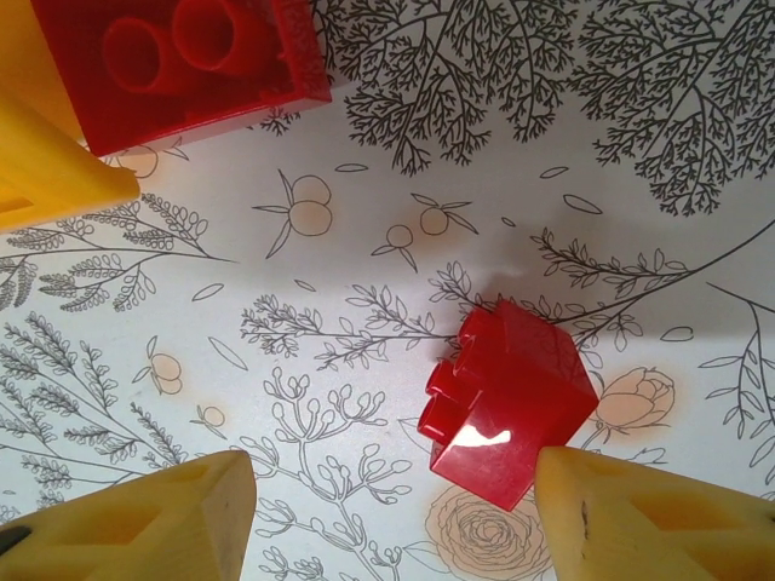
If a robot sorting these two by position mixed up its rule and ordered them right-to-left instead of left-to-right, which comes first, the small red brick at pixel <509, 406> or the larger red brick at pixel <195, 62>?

the small red brick

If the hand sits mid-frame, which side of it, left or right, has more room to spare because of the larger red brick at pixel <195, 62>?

right

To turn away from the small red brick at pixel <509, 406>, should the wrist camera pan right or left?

left

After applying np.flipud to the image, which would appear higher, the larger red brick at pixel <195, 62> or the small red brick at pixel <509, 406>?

the small red brick

